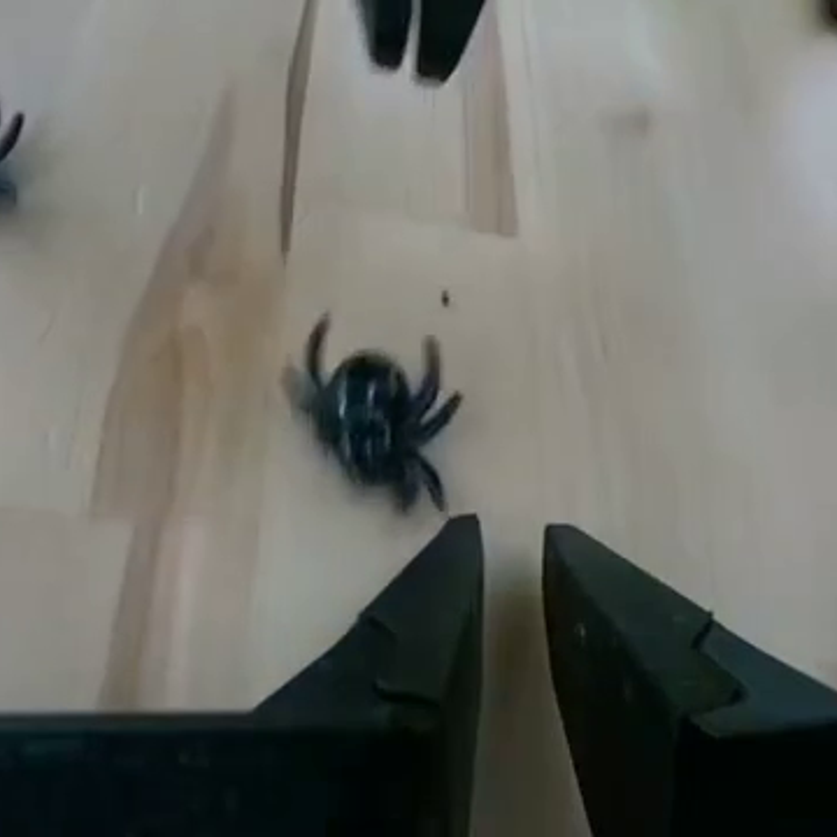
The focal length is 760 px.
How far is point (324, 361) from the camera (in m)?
0.121
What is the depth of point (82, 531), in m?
0.098
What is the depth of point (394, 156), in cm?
14.7
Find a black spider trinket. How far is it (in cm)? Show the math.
Location: (370, 417)
Endpoints: (293, 400), (441, 430)
Size in the image = √((441 − 293)² + (430 − 400)²) = 151 px
Physical size ≈ 2.3 cm
Distance from the camera = focal length × physical size ÷ size in the image = 760 × 2.3 ÷ 151 = 11.6 cm
